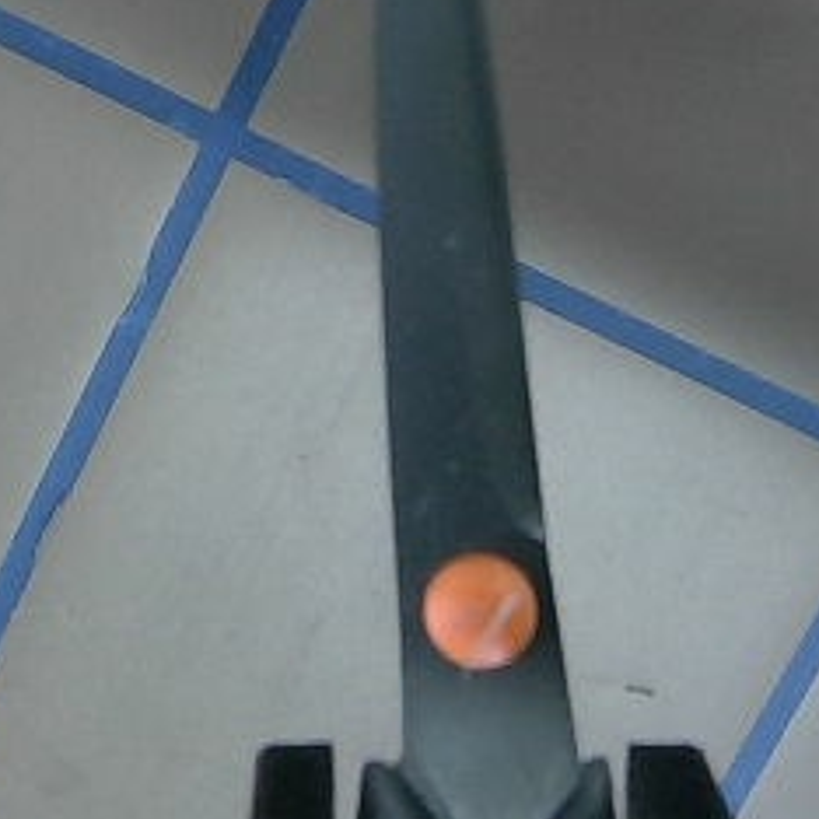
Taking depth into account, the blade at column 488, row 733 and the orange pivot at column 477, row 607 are 1 centimeter apart.
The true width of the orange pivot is 1 centimeter.
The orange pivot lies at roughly 15 centimeters from the camera.
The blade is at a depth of 14 centimeters.
